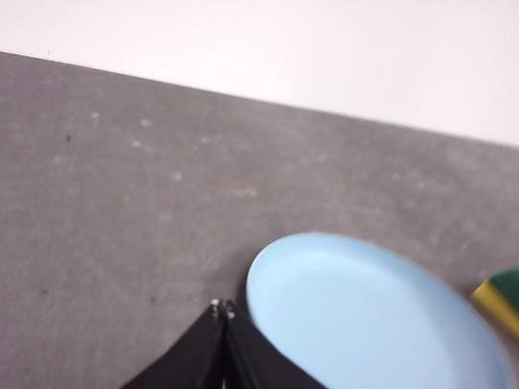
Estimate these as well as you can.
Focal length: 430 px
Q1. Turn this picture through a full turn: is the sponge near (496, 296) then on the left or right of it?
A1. Right

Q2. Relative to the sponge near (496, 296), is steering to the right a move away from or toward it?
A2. Toward

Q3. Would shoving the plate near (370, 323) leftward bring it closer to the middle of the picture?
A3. Yes

